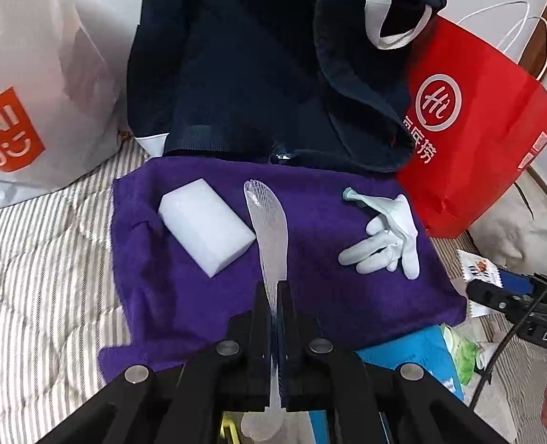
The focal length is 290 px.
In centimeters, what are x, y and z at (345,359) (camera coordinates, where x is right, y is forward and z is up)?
(2.0, 7.2, -3.8)

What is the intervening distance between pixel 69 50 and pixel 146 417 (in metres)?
0.268

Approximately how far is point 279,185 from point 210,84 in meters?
0.147

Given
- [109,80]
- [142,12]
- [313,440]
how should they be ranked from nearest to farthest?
[313,440] < [142,12] < [109,80]

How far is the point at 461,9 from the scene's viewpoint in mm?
319

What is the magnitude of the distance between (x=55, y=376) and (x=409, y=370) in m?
0.254

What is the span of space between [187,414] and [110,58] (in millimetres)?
400

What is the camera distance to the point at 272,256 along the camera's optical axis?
5.19 inches

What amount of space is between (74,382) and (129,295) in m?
0.097

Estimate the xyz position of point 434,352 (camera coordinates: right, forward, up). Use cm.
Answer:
(14.2, 21.0, -11.6)

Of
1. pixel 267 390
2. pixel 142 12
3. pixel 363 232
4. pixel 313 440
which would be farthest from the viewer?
pixel 363 232

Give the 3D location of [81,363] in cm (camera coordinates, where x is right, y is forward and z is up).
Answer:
(-15.8, 18.0, -11.8)

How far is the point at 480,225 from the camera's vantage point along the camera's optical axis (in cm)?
40.5

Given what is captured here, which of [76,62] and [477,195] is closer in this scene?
[76,62]

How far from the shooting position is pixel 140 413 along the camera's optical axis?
0.164 ft

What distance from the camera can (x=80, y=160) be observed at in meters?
0.264

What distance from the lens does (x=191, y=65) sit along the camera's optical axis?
0.300 m

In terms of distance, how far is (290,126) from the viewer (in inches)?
14.21

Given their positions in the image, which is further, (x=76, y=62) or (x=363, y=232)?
(x=363, y=232)

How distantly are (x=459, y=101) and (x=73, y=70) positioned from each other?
43.3cm

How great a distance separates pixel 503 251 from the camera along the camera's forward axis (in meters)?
0.381

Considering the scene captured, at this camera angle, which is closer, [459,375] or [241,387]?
[241,387]

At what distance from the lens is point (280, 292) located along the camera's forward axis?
113 millimetres
